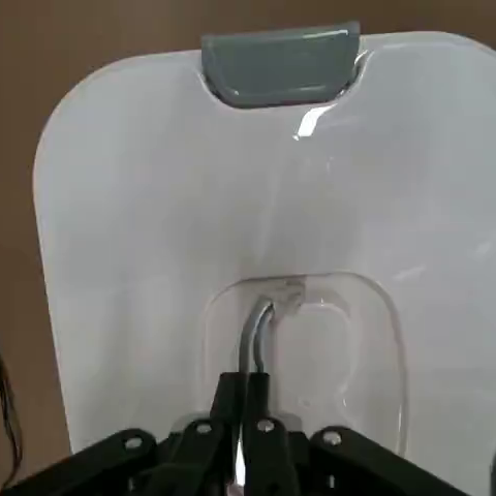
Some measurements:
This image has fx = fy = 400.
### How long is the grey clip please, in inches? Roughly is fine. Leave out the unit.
2

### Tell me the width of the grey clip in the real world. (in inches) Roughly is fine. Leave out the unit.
1

